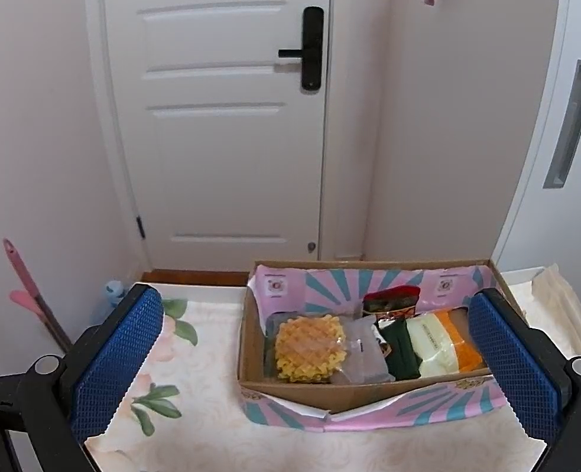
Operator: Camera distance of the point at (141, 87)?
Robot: It's 1.092 metres away.
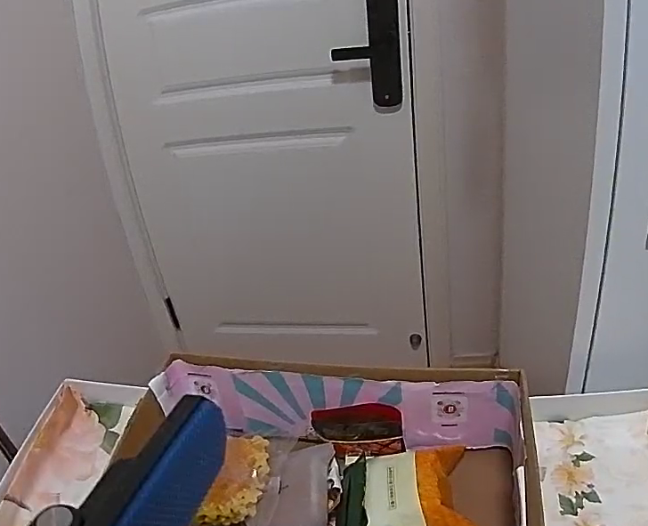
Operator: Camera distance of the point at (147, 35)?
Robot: It's 1.180 metres away.
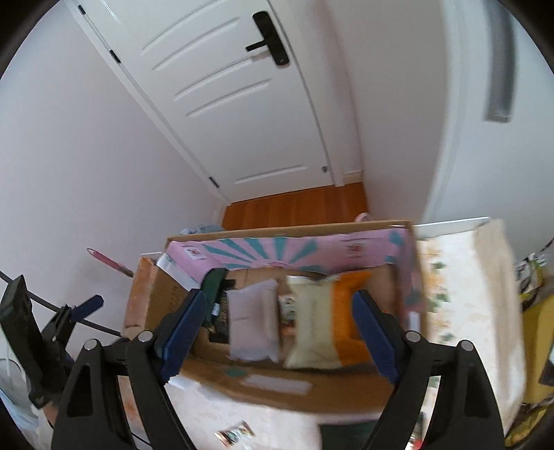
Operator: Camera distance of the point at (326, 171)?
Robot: It's 1.216 metres away.
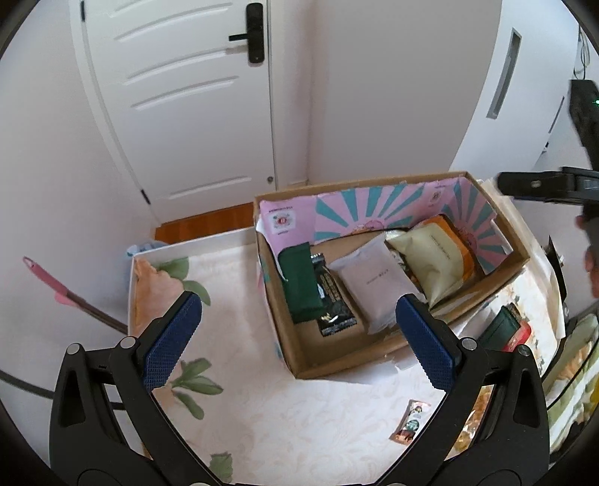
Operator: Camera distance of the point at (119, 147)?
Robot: It's 0.789 metres away.
